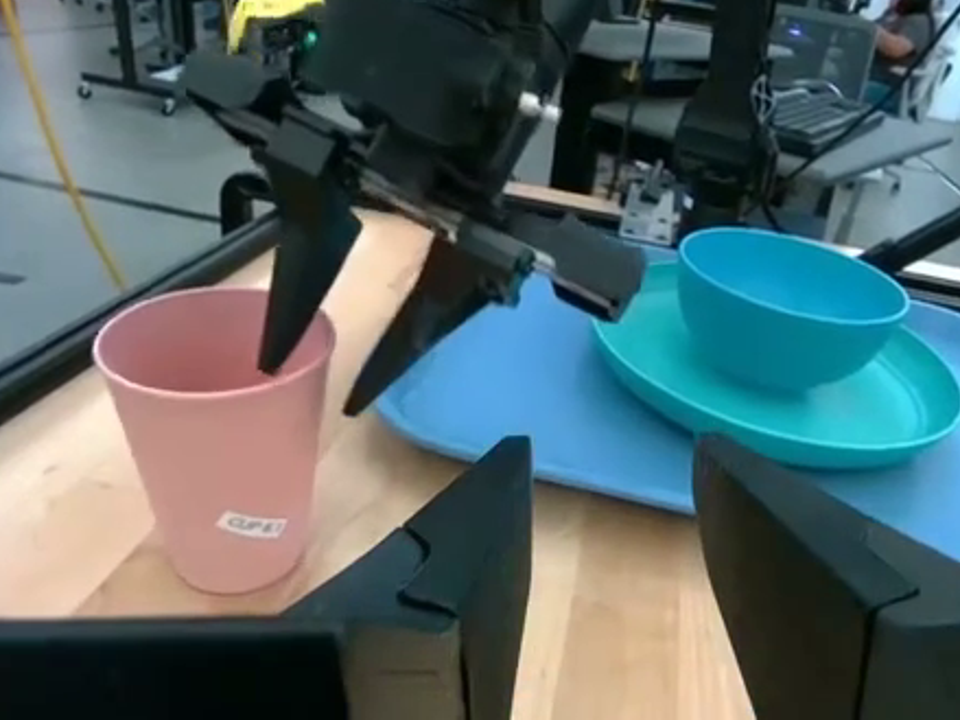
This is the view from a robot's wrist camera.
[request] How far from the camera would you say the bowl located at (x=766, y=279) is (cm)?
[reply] 53.2 centimetres
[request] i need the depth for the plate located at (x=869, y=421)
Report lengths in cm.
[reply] 46.7 centimetres
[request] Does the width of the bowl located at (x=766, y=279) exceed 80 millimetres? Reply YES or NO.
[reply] YES
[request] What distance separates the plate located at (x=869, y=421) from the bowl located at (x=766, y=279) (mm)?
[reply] 128 millimetres
